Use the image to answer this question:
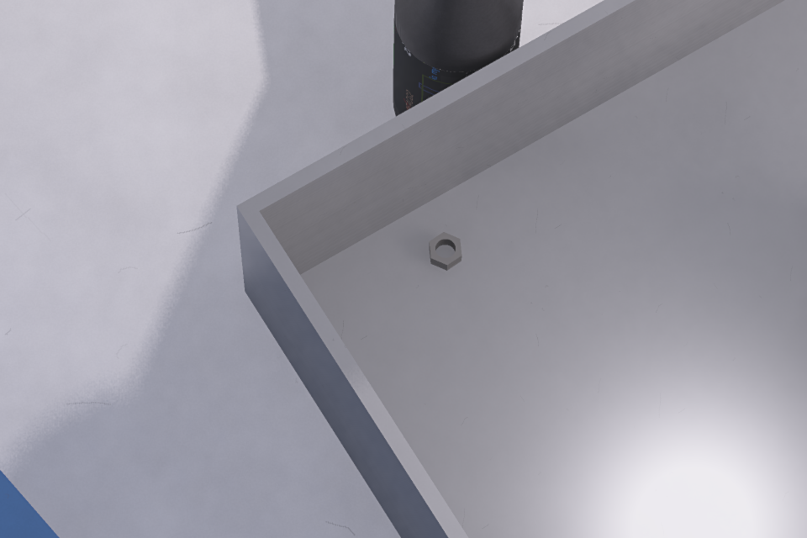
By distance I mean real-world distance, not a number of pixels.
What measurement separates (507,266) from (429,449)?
0.107 metres

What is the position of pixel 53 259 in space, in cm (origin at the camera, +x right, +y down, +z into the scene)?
(-18.2, -0.5, 179.0)

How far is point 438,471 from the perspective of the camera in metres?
1.749

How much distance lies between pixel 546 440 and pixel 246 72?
0.845 ft

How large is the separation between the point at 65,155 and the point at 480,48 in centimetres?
25.0

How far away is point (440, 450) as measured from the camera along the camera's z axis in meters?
1.752

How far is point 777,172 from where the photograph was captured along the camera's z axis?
5.931 ft

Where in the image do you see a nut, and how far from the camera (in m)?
(447, 241), 1.787 m

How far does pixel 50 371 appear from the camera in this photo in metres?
1.768

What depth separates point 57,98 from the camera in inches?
71.74

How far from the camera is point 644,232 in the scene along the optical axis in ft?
5.890

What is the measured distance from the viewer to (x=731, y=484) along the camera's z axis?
5.734 feet

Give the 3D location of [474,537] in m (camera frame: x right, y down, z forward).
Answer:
(0.036, 0.135, 1.737)

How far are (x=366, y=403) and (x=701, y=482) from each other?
206 mm

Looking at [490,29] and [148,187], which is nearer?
[490,29]

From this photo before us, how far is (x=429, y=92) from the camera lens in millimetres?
1744
